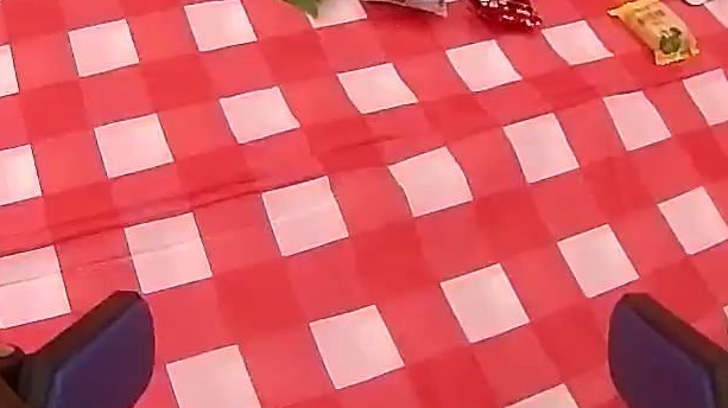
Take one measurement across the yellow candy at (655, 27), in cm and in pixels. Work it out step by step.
Real size ~ 4.2 cm
Opposite edges: (630, 1), (687, 60)
Apparent size = sqrt((687 - 630)**2 + (60 - 1)**2) = 82 px
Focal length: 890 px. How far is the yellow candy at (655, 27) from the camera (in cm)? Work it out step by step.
Distance from the camera = focal length * real size / apparent size = 890 * 4.2 / 82 = 45.6 cm
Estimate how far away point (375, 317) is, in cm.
32.4
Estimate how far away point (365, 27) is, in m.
0.415
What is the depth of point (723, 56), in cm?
44.2
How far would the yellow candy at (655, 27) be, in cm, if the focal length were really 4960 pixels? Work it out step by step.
Distance from the camera = focal length * real size / apparent size = 4960 * 4.2 / 82 = 254.0 cm
